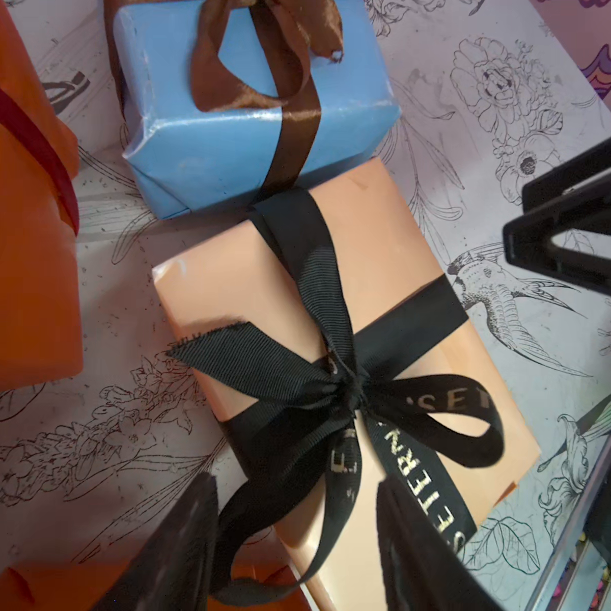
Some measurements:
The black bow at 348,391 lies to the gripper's right.
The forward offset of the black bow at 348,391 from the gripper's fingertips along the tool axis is 1.8 inches.
